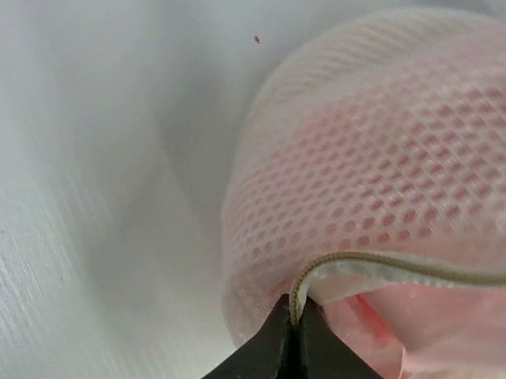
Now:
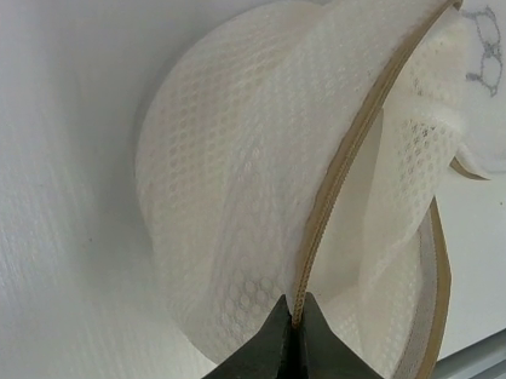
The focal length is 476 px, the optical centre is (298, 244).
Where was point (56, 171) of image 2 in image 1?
[16, 216]
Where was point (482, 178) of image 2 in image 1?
hidden
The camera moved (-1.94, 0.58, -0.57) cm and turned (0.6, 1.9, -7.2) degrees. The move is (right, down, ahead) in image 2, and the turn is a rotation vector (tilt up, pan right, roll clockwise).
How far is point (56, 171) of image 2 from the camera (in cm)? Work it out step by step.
Match in image 1: (16, 216)
Lens distortion: small
Without the rotation = (16, 216) rotated by (-0.6, -1.9, 7.2) degrees = (0, 184)
Disparity in x = 0 - 56 = -56 px
Pixels from centre = 0 - 298 = -298 px
Depth = (focal length * move right - pixels from centre * move ahead) / disparity = (476 * (-1.94) - (-298) * (-0.57)) / (-56) = (-923.44 - 169.86) / (-56) = -1093.3 / (-56) = 19.5 cm
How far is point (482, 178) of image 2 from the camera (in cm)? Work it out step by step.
Match in image 1: hidden, so can't triangulate
Estimated depth: about 31.5 cm
